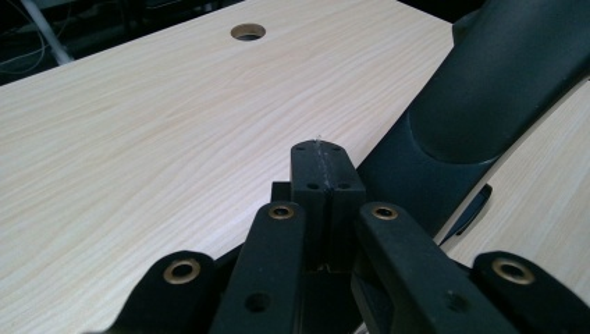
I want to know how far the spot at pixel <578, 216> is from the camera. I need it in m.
around 0.252 metres
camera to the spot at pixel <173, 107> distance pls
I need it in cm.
around 32.5 centimetres
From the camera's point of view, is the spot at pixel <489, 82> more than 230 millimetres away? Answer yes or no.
no
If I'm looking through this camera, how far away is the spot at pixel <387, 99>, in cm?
around 34.0 centimetres
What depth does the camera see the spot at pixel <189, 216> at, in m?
around 0.245 metres
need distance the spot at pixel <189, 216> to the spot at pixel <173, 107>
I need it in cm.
around 13.9 centimetres
